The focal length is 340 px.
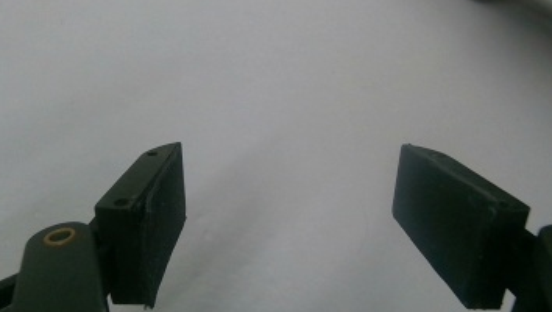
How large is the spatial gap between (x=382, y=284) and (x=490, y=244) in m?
0.100

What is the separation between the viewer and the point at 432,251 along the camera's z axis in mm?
91

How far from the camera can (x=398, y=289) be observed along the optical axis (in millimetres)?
165

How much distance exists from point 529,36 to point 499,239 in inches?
12.77

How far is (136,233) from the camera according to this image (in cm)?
6.7

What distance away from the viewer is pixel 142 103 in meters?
0.174

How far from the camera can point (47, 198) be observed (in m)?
0.138

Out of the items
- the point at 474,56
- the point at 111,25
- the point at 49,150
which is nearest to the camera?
the point at 49,150

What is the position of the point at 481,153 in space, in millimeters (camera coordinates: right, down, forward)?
(133, -1, 227)

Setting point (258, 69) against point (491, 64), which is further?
point (491, 64)

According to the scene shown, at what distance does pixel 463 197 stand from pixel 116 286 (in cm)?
8.0

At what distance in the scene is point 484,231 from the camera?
0.074 metres

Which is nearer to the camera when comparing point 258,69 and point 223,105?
point 223,105

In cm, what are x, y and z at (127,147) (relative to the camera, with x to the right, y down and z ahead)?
(-7.2, -0.4, 16.0)

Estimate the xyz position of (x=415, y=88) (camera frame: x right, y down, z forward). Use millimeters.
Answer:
(96, -47, 241)

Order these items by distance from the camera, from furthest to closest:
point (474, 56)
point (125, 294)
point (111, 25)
1. point (474, 56)
2. point (111, 25)
3. point (125, 294)

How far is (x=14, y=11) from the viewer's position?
0.179 metres

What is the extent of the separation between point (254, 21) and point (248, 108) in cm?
7.4

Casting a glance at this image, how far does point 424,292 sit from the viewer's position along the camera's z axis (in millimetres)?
168

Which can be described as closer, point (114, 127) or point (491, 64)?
point (114, 127)

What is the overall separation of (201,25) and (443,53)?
7.27 inches

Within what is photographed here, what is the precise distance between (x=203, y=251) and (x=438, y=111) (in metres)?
0.182

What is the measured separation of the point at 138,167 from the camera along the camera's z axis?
8.4 cm
